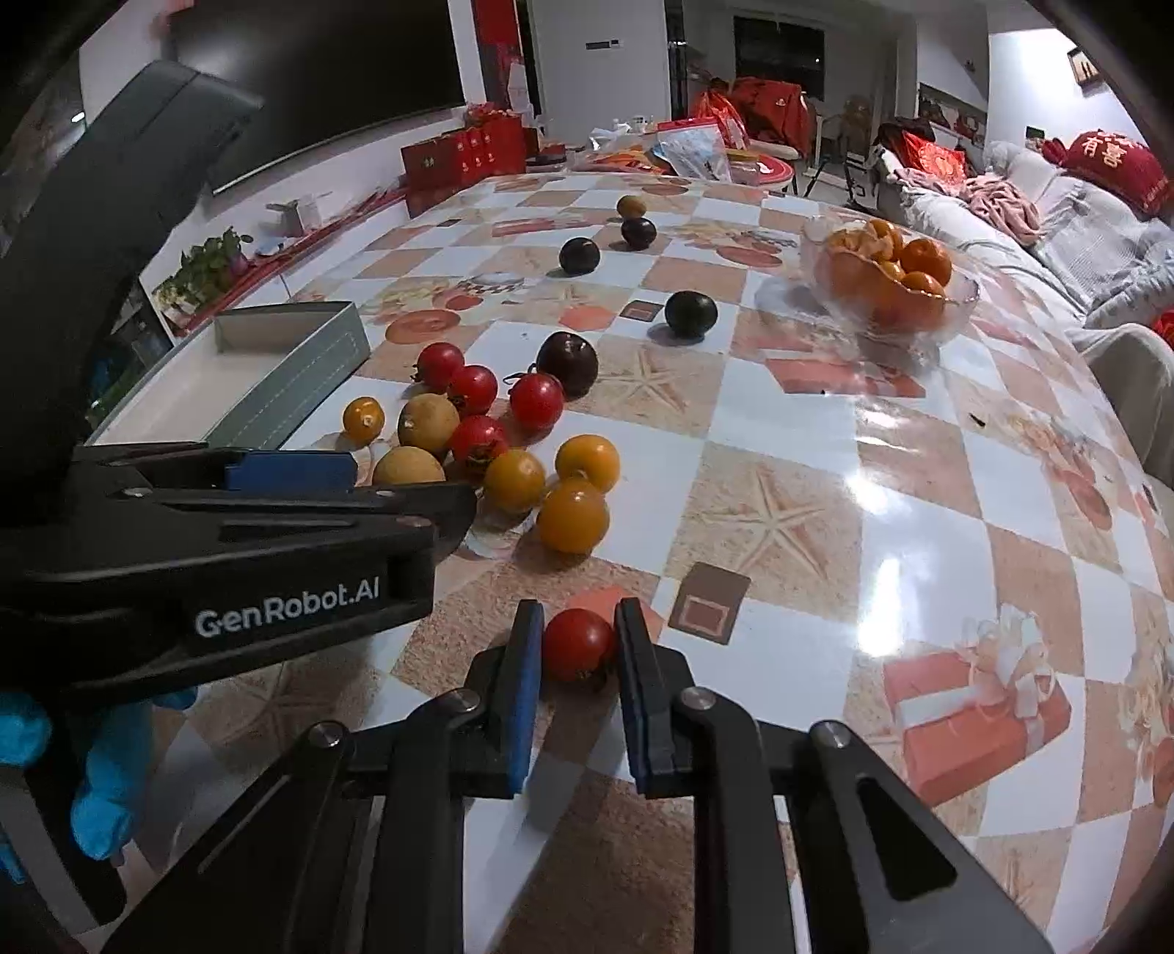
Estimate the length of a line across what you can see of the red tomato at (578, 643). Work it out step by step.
True span: about 1.9 cm
Endpoints: (578, 607), (578, 681)
Apparent span = 681 - 607 = 74 px
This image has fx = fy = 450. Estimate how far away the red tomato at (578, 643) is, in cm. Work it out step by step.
Distance from the camera = focal length * true span / apparent span = 450 * 1.9 / 74 = 11.6 cm
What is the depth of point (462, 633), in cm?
13.0
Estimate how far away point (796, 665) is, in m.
0.113
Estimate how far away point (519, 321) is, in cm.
23.9
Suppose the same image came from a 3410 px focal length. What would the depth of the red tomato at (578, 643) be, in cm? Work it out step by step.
Distance from the camera = focal length * true span / apparent span = 3410 * 1.9 / 74 = 87.6 cm
